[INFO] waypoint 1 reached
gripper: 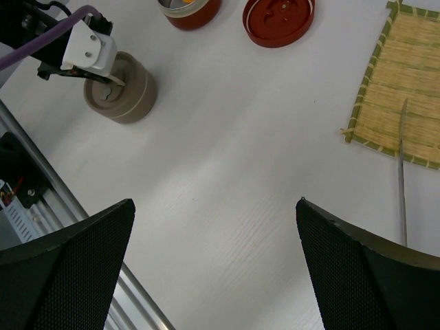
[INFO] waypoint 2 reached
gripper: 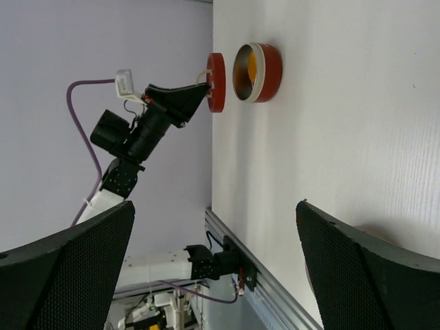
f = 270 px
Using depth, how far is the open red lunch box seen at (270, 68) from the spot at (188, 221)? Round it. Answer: 68 cm.
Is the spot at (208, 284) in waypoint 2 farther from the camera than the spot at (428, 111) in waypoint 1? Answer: Yes.
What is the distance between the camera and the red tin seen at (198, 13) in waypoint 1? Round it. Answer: 47 cm.
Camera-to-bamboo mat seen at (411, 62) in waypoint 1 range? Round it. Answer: 36 cm.
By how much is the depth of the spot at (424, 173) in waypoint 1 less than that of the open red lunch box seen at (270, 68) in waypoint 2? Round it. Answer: 16 cm.
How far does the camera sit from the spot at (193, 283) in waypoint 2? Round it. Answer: 110 cm.
